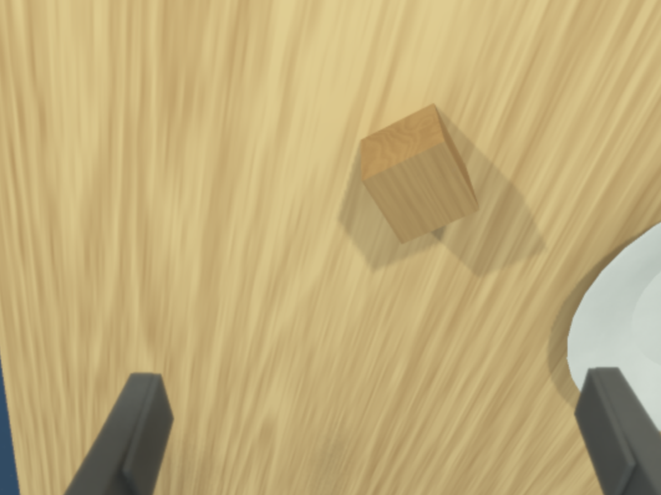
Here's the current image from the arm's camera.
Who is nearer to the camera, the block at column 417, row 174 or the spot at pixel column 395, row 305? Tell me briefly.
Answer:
The block at column 417, row 174 is in front.
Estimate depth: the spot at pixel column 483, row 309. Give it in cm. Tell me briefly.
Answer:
Looks like 39.3 cm.
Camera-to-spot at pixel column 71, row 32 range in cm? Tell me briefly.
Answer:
Its depth is about 29.5 cm.
